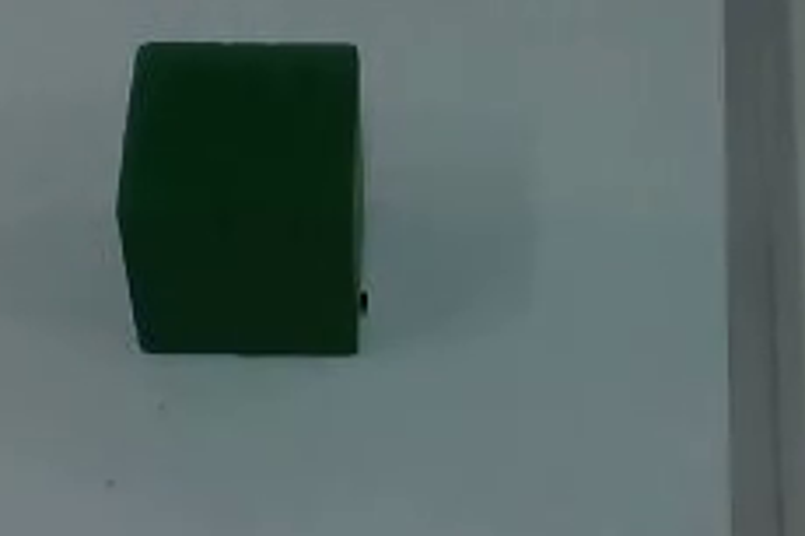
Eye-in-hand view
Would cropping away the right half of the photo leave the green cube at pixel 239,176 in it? Yes
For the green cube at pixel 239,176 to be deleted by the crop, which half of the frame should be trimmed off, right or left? Left
